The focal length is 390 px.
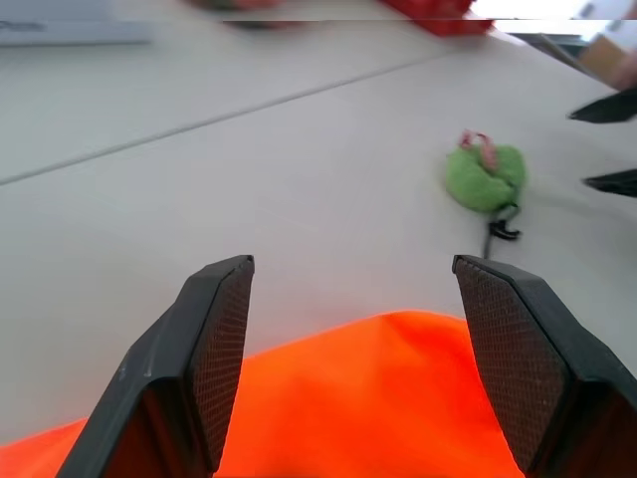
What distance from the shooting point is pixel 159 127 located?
0.237 meters

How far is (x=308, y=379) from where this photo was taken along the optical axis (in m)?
0.144

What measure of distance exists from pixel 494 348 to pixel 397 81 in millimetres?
352

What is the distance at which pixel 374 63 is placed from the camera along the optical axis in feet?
1.305

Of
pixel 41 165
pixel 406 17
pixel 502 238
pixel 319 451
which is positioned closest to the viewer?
pixel 319 451

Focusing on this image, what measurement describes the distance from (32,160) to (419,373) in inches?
8.20

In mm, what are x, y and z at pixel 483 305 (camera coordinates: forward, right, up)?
(87, 37, -14)

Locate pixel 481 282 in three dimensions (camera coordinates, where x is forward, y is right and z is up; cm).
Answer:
(8.9, 3.7, -0.9)

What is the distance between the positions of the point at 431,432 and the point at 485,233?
150mm

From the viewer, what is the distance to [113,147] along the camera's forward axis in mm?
214

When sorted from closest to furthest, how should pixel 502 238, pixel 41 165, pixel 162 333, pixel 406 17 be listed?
1. pixel 162 333
2. pixel 41 165
3. pixel 502 238
4. pixel 406 17

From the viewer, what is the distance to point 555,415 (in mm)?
61

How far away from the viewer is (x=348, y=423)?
5.45 inches

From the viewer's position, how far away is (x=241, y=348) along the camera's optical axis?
0.291 feet

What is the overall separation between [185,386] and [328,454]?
8.7 centimetres

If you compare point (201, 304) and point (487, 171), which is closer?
point (201, 304)

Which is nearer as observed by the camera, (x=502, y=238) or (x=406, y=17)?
(x=502, y=238)

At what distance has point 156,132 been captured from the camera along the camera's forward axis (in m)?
0.233

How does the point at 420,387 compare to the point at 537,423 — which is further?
the point at 420,387

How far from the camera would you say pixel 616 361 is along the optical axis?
60 millimetres

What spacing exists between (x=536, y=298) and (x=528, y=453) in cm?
2.7

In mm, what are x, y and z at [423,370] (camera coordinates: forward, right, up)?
(165, 44, -55)
